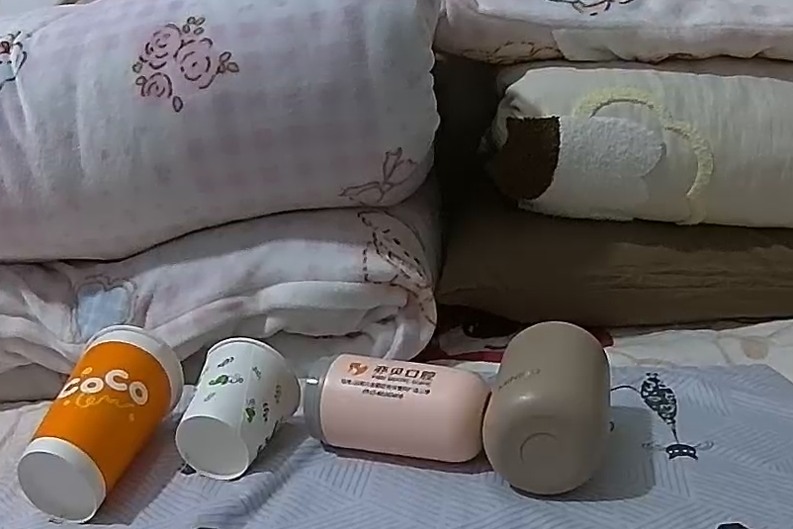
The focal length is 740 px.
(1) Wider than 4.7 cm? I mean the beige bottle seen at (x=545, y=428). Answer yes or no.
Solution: Yes
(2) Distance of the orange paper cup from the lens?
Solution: 45.9 cm
